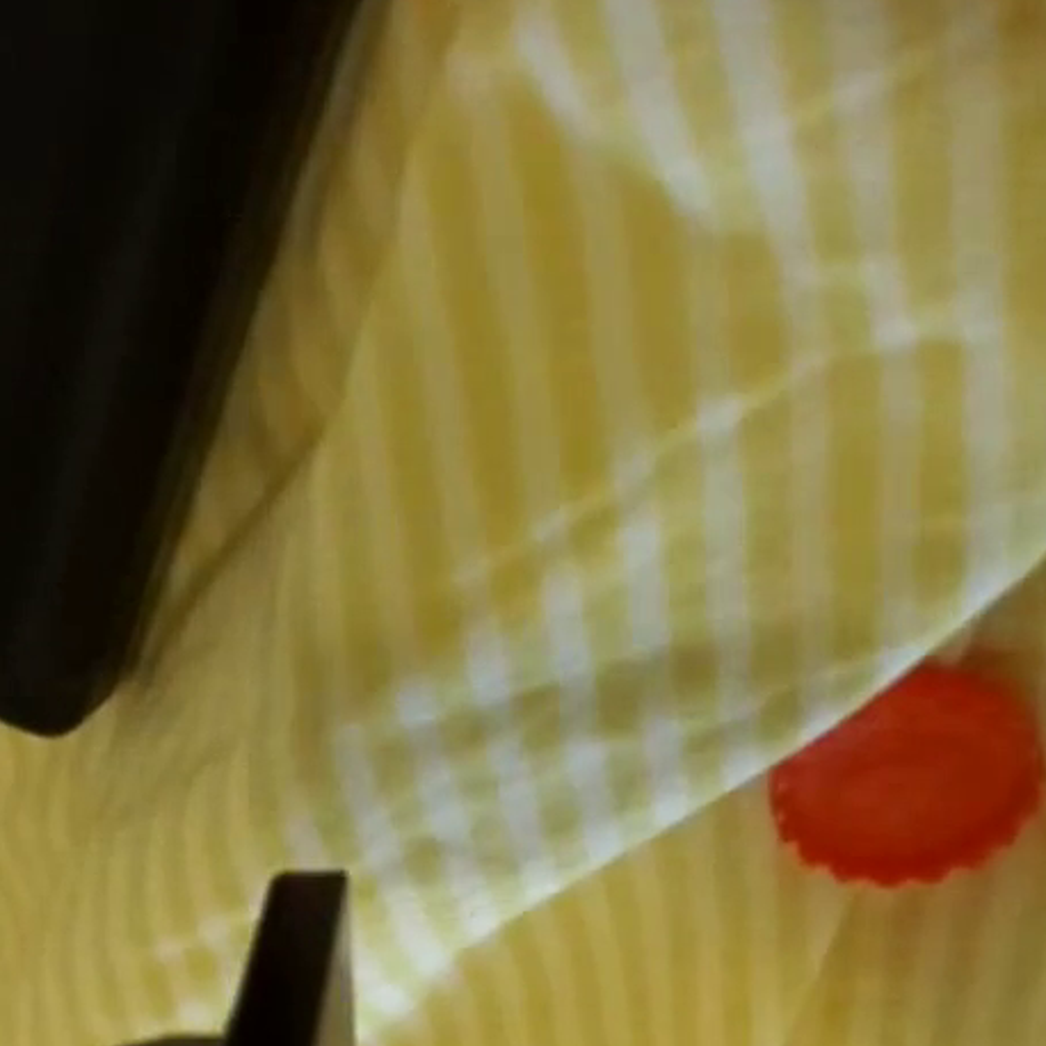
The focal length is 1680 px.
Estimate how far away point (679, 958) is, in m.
0.226
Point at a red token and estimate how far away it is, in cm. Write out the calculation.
Location: (907, 793)
Edge pixels: (810, 862), (1027, 710)
Size in pixels = √((1027 - 810)² + (862 - 710)²) = 265 px
Physical size ≈ 3.2 cm
Depth = focal length × physical size / size in pixels = 1680 × 3.2 / 265 = 20.3 cm
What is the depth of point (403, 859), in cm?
18.9
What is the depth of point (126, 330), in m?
0.173
